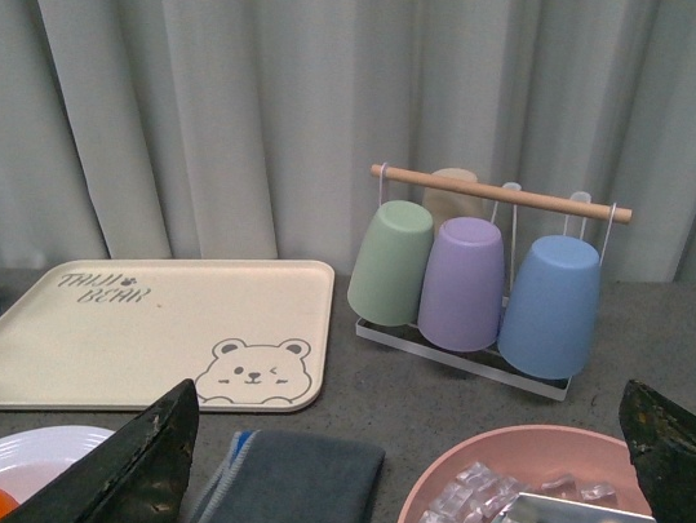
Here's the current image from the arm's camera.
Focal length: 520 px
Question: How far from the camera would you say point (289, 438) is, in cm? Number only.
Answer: 41.8

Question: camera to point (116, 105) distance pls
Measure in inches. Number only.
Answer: 23.0

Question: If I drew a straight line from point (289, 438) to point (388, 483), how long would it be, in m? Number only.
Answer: 0.087

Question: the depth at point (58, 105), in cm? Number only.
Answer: 60.3

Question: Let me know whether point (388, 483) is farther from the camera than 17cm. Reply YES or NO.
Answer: YES

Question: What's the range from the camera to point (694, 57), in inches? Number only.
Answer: 21.6

